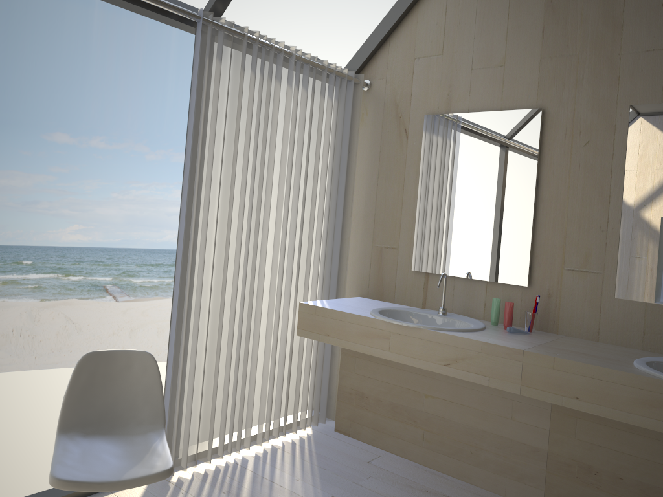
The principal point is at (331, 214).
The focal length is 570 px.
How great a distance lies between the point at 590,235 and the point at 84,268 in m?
11.4

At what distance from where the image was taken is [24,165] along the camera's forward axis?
445 inches

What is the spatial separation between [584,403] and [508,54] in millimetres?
1722

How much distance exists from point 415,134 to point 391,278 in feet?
2.73

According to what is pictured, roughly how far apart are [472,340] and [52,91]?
11.5 metres

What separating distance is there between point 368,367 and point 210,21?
6.51ft

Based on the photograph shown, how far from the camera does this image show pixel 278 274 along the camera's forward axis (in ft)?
9.84

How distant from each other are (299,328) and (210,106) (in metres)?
1.23

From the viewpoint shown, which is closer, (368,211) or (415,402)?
(415,402)

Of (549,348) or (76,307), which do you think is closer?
(549,348)

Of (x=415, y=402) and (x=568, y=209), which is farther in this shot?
(x=415, y=402)

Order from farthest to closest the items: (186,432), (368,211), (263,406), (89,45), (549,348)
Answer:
(89,45) → (368,211) → (263,406) → (186,432) → (549,348)

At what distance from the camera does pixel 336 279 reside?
3.35 m

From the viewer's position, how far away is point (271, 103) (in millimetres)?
2910

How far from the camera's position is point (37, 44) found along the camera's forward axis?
11365 millimetres

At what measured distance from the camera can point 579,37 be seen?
8.89ft

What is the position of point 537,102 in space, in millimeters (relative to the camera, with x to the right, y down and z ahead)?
(1015, -549, 2820)

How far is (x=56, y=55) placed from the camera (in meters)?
11.6

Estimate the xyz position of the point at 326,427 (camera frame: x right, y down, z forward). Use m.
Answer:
(-0.03, 1.26, 3.38)

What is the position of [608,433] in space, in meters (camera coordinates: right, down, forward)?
(1.16, 0.92, 2.41)

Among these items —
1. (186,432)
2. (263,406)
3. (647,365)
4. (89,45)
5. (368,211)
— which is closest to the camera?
(647,365)

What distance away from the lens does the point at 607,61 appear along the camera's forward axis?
263cm

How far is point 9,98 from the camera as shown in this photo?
11.1 m
